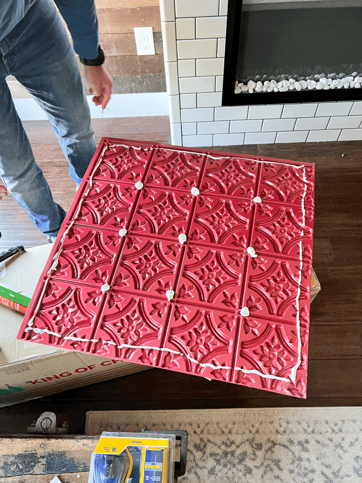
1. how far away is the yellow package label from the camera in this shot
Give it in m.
Approximately 1.22 m
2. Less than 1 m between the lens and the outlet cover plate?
No
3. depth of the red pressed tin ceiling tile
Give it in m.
Approximately 1.23 m
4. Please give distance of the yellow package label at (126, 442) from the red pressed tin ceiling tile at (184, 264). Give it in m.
Approximately 0.44 m
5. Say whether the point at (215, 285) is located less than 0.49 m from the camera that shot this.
No
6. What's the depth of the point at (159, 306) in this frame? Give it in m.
Approximately 1.19 m
